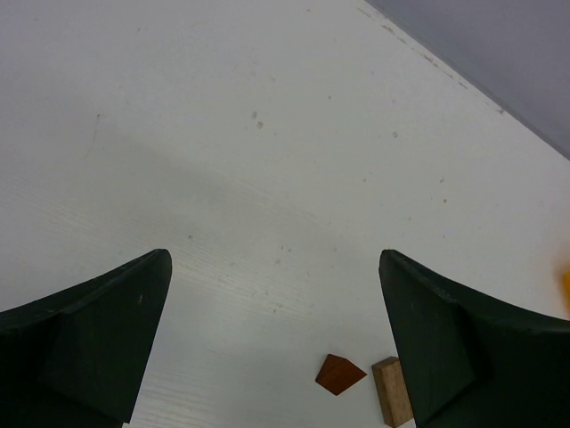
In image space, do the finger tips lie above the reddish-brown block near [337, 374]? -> Yes.
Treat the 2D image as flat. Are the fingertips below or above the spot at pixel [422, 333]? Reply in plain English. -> In the 2D image, the fingertips are above the spot at pixel [422, 333].
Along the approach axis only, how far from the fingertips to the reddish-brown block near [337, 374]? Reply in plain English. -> The forward offset of the reddish-brown block near [337, 374] from the gripper's fingertips along the gripper's axis is 0.026 metres.
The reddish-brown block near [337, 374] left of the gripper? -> no
